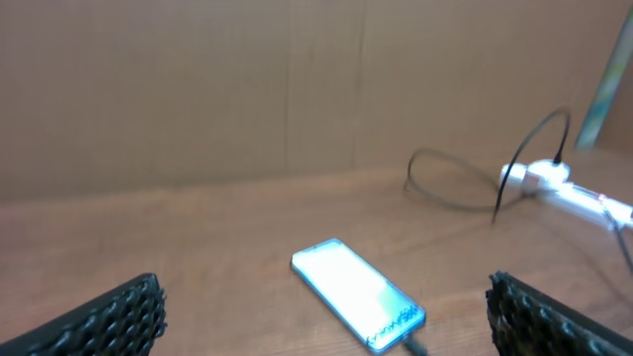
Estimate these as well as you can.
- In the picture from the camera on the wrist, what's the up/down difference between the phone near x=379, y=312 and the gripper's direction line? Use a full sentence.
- Viewed through the wrist-mounted camera, the phone near x=379, y=312 is displaced vertically from the gripper's boresight by 194 millimeters down.
